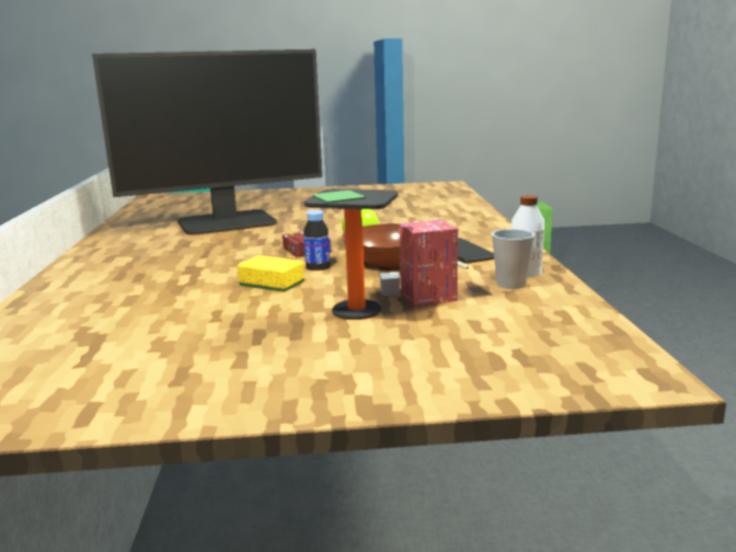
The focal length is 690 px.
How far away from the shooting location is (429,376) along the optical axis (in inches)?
34.05

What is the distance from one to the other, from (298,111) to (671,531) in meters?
1.473

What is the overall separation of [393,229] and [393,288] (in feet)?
0.954

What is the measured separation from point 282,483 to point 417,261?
1.260 meters

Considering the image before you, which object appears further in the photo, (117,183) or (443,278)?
(117,183)

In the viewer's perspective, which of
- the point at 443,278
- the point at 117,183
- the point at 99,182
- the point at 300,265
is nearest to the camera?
the point at 443,278

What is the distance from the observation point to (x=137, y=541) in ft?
6.153

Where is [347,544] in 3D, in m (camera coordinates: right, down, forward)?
(-0.053, 0.712, 1.830)

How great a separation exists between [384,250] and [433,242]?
0.618 feet

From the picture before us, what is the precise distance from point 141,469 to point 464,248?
3.941 ft

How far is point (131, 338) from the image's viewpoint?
3.328ft

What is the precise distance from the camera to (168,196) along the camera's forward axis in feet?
6.778

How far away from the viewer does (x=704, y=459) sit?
2143mm

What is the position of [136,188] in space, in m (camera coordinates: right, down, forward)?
(-0.533, -0.200, 1.599)

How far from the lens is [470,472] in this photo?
6.963 feet

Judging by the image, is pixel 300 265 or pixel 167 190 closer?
pixel 300 265

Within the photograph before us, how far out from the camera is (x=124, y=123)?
5.091ft

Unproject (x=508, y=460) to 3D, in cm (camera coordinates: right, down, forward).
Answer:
(44.6, 58.5, 217.7)

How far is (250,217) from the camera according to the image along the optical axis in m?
1.718

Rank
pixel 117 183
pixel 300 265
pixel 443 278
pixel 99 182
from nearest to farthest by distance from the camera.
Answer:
pixel 443 278, pixel 300 265, pixel 117 183, pixel 99 182

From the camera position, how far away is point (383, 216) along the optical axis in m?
1.731

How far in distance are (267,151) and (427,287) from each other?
2.479 ft

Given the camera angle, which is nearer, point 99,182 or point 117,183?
point 117,183
